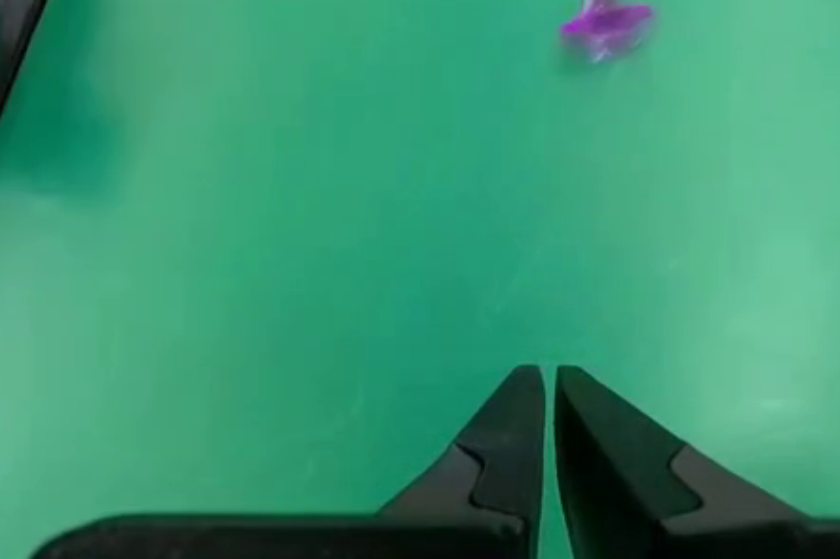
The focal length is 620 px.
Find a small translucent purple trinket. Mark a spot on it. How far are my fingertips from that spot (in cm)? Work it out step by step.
Where the fingertips would meet: pixel (549, 391), depth ≈ 10.9 cm
Small translucent purple trinket: pixel (607, 27), depth ≈ 16.4 cm
Forward = object depth − fingertip depth = 16.4 − 10.9 = 5.5 cm
Right of the fingertips ≈ 2.1 cm
Down from the fingertips ≈ -8.7 cm
Total distance = √(forward² + right² + down²) = √(5.5² + 2.1² + (-8.7)²) = 10.5 cm
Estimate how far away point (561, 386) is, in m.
0.10
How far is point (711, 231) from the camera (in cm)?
15.1
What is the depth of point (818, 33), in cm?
15.7
